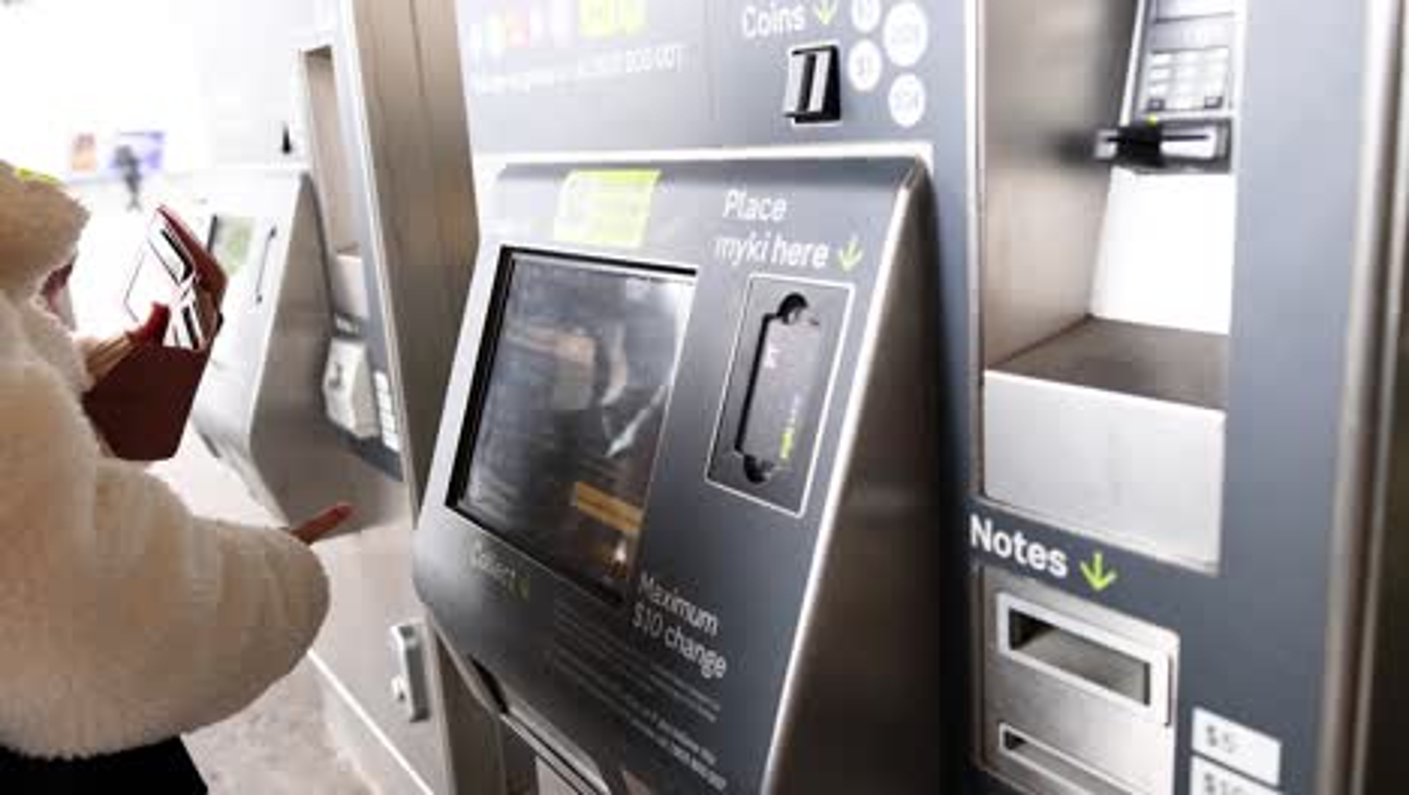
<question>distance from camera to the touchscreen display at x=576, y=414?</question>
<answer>about 4.5 ft</answer>
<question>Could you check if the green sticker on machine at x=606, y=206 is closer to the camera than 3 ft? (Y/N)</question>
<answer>N</answer>
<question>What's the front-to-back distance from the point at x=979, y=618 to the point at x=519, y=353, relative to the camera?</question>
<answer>about 0.9 ft</answer>
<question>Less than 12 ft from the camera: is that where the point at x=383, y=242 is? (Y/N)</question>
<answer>Y</answer>
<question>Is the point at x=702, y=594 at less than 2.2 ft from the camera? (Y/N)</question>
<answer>N</answer>
